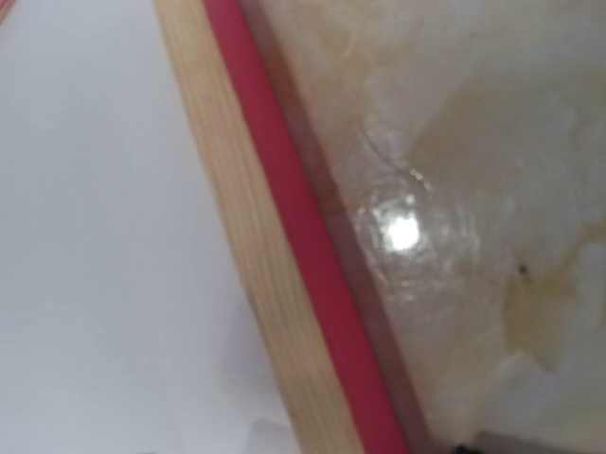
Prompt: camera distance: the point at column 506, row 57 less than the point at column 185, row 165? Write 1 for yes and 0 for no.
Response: 1

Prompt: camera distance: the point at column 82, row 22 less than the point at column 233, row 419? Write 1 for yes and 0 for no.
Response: 0

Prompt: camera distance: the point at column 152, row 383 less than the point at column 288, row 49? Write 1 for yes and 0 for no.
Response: 0

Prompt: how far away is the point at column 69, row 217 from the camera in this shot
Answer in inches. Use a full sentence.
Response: The distance between the camera and the point at column 69, row 217 comes out to 6.4 inches.

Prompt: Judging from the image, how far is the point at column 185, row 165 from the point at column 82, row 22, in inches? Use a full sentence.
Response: Taking depth into account, the point at column 185, row 165 and the point at column 82, row 22 are 3.2 inches apart.

